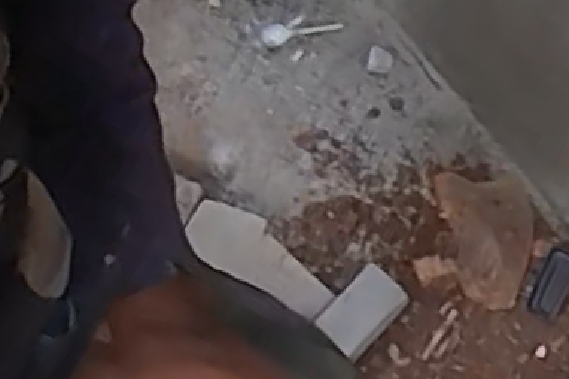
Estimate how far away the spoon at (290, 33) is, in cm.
168.3
